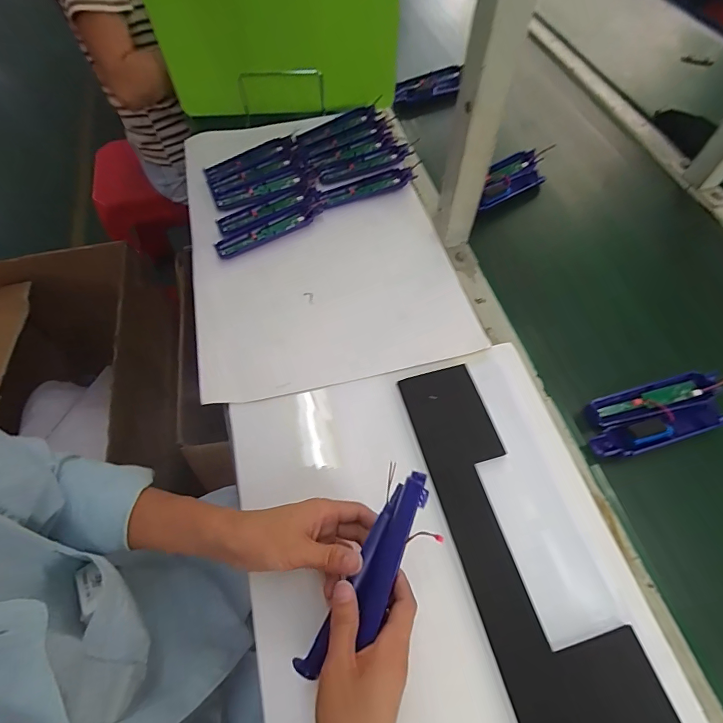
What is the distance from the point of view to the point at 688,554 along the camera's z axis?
791mm

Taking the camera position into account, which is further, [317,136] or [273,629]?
[317,136]

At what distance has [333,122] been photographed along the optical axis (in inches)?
29.36

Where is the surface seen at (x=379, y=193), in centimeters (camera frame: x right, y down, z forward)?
(2.9, -27.6, 66.7)

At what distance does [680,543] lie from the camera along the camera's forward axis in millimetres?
806

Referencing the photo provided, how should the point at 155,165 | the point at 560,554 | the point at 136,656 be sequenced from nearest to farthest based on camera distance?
the point at 136,656
the point at 560,554
the point at 155,165

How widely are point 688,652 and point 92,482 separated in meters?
0.572

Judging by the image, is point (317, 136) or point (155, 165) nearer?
point (317, 136)

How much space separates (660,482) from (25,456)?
1.065 meters

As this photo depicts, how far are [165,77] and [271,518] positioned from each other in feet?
2.838

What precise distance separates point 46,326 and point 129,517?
99.7 centimetres

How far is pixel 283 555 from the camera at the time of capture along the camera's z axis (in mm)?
352

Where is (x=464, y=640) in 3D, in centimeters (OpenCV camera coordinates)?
(10.2, 27.5, 40.1)

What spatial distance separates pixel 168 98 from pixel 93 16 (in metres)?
0.162

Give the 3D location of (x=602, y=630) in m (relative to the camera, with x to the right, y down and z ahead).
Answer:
(0.227, 0.253, 0.383)

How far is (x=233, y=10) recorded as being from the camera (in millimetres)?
502

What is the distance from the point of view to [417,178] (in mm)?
676

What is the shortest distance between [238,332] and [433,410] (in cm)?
27.7

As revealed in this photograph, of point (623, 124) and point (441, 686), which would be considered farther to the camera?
point (623, 124)

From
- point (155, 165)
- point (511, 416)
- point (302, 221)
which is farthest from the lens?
point (155, 165)

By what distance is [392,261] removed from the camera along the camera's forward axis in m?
0.583

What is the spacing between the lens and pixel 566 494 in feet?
1.489

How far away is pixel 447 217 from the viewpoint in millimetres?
588
